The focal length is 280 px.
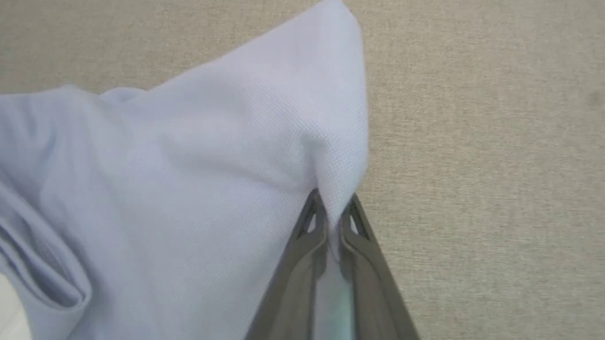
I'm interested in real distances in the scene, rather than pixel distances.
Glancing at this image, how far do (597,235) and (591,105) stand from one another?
0.315 ft

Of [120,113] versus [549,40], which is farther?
[549,40]

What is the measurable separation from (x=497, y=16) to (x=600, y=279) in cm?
20.1

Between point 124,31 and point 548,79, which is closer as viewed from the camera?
point 548,79

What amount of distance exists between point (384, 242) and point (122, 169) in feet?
0.49

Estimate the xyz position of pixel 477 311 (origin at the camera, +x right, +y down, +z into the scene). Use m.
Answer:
(0.100, 0.082, 0.154)

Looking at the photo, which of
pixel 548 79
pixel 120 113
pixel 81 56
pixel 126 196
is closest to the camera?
pixel 126 196

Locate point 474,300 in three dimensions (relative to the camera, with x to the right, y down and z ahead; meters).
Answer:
(0.099, 0.075, 0.155)

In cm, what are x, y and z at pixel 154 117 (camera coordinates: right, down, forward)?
(-7.9, -2.8, 15.6)

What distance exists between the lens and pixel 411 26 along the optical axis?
0.692 ft

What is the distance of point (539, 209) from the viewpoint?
0.17 m

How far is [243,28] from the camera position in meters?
0.22

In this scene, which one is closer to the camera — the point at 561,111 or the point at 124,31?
the point at 561,111

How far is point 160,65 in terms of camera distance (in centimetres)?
21.3

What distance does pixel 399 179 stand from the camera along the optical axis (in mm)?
175

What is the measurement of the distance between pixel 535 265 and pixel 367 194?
0.11 metres

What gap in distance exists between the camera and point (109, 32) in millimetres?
227

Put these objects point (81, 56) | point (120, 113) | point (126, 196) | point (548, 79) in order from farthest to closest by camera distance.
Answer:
point (81, 56)
point (548, 79)
point (120, 113)
point (126, 196)

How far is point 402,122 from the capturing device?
0.19 meters

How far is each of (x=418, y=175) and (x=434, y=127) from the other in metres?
0.04

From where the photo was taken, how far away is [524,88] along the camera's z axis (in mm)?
191

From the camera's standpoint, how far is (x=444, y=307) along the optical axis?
0.509 feet

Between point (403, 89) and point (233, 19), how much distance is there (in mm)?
141
